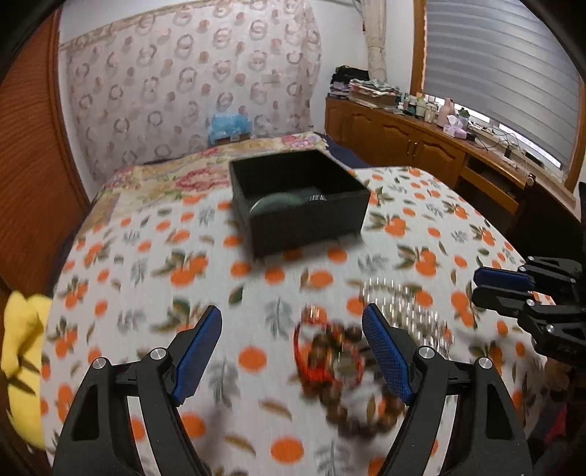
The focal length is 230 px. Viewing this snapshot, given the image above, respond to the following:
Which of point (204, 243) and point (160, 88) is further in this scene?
point (160, 88)

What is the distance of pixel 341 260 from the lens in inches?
8.87

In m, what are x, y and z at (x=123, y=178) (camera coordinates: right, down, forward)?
(-0.957, -0.402, 0.961)

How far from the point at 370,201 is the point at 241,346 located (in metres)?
0.256

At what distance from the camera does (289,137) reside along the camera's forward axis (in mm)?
1349

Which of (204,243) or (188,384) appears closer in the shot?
(188,384)

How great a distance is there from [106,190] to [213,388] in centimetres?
128.7

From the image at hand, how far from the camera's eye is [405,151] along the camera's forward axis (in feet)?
4.293

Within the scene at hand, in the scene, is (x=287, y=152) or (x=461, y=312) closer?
(x=461, y=312)

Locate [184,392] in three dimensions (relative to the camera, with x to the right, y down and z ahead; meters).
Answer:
(-0.038, 0.050, 0.060)

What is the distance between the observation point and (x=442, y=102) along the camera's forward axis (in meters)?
1.219

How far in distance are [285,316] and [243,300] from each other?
0.040 metres

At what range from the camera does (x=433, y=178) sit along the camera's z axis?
39.0cm

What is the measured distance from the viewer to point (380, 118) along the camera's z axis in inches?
54.98

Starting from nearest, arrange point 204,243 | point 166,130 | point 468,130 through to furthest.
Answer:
point 204,243, point 468,130, point 166,130

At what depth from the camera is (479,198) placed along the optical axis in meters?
1.149

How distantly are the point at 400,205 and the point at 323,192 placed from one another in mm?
118

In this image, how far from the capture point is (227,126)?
1.698 m

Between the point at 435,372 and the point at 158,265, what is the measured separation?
25.1cm

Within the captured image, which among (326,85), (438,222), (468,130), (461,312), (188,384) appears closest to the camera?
(188,384)

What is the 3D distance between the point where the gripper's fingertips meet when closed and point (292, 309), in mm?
56

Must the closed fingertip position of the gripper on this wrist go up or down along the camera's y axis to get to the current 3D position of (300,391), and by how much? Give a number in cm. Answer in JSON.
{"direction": "down", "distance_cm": 6.5}

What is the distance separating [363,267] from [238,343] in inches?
5.45

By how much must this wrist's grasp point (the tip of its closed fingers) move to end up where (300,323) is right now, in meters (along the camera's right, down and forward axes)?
(0.007, 0.025, 0.045)

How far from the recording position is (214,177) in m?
0.985

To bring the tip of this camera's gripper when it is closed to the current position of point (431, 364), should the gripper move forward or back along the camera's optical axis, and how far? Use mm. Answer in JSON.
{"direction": "back", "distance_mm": 68}

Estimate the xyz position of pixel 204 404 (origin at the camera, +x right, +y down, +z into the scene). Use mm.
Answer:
(-62, 110, 124)
